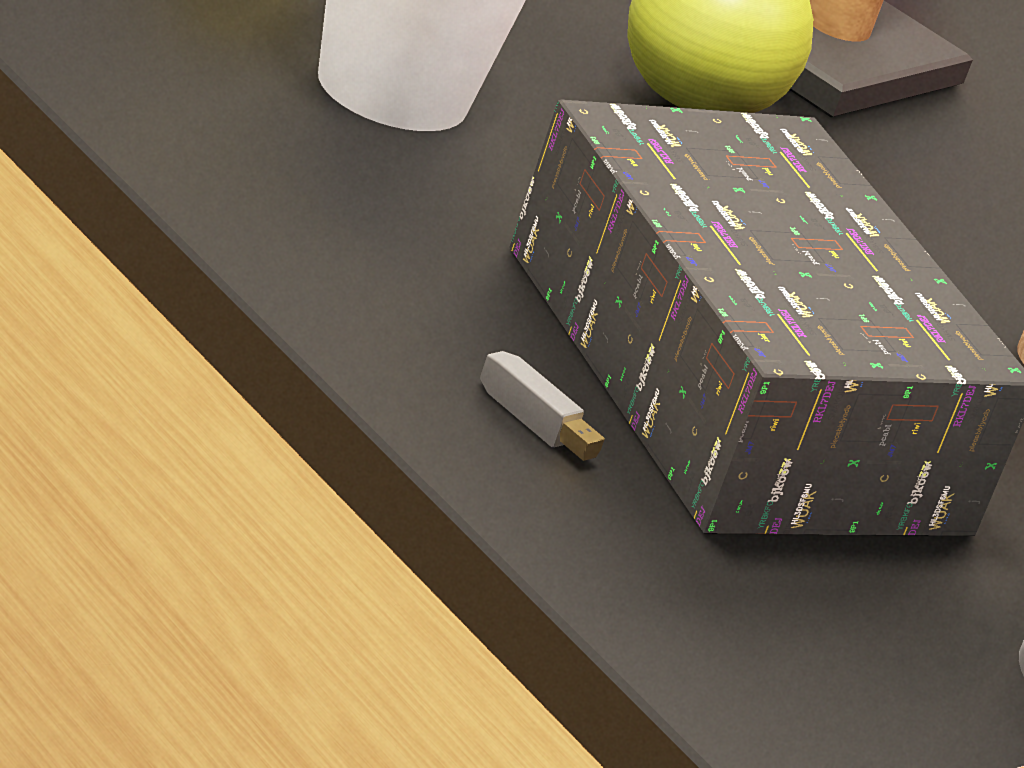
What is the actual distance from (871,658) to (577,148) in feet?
0.715

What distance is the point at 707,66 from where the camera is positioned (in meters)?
1.378

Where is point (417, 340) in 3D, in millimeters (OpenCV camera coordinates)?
(-31, -14, 1206)

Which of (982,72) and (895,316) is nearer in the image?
(895,316)

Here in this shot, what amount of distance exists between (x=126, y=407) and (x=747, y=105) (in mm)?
1234

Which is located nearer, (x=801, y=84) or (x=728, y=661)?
(x=728, y=661)

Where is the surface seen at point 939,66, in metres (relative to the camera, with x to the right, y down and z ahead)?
(0.174, -0.129, 1.488)

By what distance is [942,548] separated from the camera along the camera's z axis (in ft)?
3.901

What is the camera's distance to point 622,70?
56.30 inches

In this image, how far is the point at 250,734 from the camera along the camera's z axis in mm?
2288

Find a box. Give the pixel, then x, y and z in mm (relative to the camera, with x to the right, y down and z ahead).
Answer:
(768, 323), at (81, -19, 1153)

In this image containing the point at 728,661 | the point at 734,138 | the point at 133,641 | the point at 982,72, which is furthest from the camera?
the point at 133,641

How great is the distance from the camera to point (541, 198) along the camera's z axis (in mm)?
1257

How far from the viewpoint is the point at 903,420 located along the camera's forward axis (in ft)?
3.797

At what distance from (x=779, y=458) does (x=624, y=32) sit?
356mm

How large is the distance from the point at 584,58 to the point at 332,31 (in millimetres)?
138

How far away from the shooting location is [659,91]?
1.401 metres

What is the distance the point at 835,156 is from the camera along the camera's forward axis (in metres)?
1.272
